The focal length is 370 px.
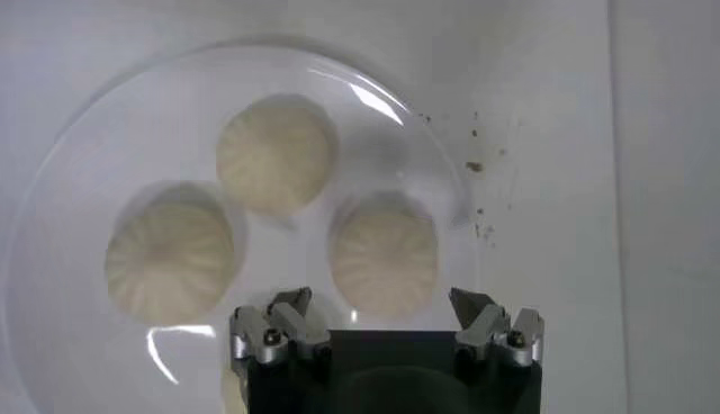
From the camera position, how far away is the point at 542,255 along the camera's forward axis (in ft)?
1.039

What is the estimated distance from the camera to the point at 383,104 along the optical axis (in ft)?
0.927

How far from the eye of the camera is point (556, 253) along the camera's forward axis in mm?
319

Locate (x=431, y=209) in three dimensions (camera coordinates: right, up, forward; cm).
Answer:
(5.4, -0.1, 29.5)

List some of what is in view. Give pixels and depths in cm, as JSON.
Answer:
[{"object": "plate", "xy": [66, 169], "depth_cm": 23.6}]

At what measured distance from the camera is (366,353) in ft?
0.489

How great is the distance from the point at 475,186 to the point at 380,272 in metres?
0.107

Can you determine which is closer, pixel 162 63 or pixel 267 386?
pixel 267 386

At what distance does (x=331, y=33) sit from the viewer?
29.0cm

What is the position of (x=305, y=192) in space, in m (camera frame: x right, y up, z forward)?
(-0.044, 0.012, 0.278)

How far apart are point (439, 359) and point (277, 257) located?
6.25 inches

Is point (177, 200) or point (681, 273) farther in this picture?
point (681, 273)

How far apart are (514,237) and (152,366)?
0.958 ft

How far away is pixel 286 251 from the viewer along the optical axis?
0.898 feet

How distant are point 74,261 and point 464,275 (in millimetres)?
278

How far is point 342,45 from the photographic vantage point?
0.956 ft

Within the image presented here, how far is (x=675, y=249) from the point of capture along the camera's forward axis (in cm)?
32.4

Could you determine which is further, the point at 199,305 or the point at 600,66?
the point at 600,66
